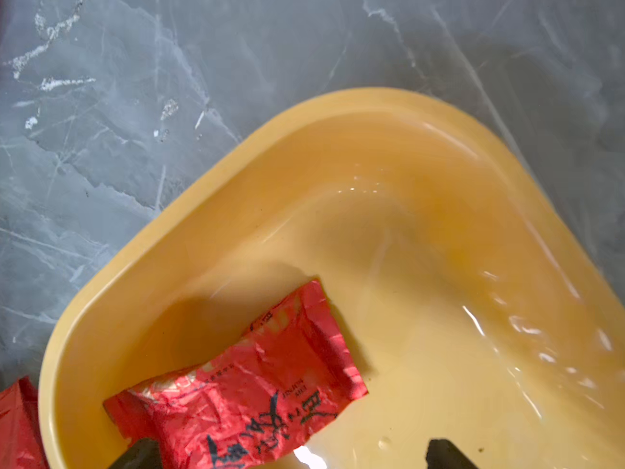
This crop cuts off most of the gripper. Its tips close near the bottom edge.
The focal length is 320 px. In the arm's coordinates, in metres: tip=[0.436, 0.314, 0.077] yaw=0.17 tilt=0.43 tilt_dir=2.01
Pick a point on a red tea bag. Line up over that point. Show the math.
Red tea bag: at (227, 413)
Spot straight below the gripper: (299, 408)
Error right in the picture ≈ -0.025 m
Error up in the picture ≈ 0.000 m
Picture right, in the arm's axes = (cos(yaw), sin(yaw)) = (cos(0.17), sin(0.17)) = (0.986, 0.169)
Picture up, in the arm's axes = (-sin(yaw), cos(yaw)) = (-0.169, 0.986)
Move = error right × picture right + error up × picture up = -0.025 × (0.986, 0.169) + 0.000 × (-0.169, 0.986) = (-0.025, -0.004) m
New position = tip + move = (0.436, 0.314) + (-0.025, -0.004) = (0.411, 0.310) m
Length of the move = √((-0.025)² + (-0.004)²) = 0.025 m
Lined up to begin with (within 0.02 m)? 0.025 ≥ 0.02, so no
